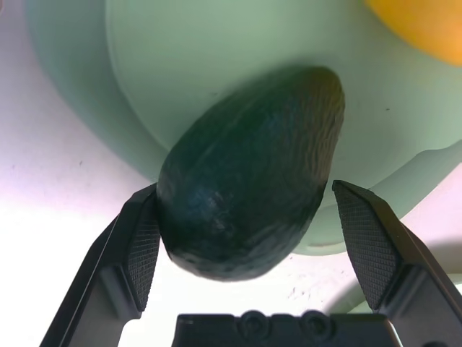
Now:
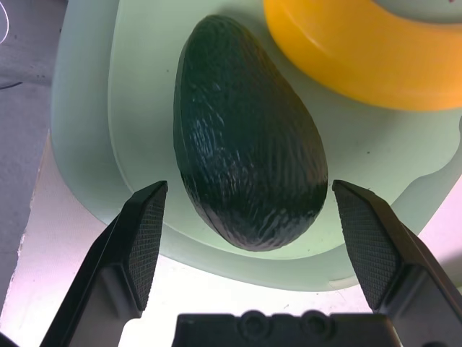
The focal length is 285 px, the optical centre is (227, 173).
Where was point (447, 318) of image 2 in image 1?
on the gripper
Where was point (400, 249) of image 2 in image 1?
on the gripper
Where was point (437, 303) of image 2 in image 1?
on the gripper
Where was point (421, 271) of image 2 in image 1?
on the gripper
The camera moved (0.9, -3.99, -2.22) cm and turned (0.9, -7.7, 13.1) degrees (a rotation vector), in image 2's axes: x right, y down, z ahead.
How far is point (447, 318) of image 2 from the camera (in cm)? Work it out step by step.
Match in image 1: it moves with the camera, so can't triangulate
Depth by eye ~ 6.6 cm
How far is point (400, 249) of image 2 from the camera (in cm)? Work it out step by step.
Match in image 1: it moves with the camera, so can't triangulate
Depth by eye ~ 7.6 cm
